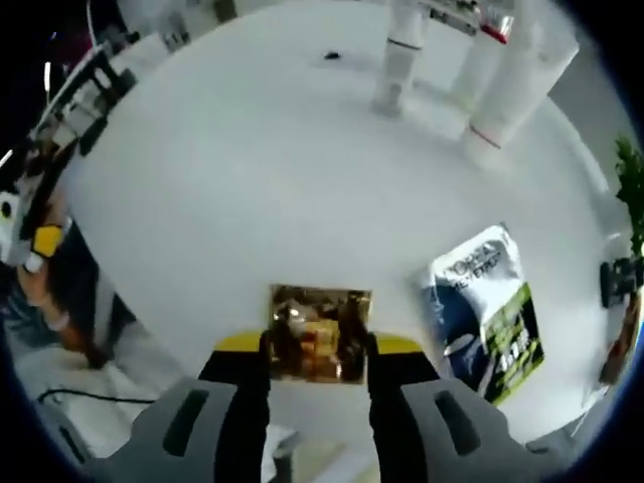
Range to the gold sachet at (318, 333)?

I'd say 12.4 centimetres.

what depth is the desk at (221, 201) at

Around 15.8 centimetres.

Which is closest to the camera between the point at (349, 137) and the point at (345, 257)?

It's the point at (345, 257).

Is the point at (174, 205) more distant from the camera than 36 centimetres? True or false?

False.

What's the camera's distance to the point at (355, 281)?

It's 14.0 centimetres away.

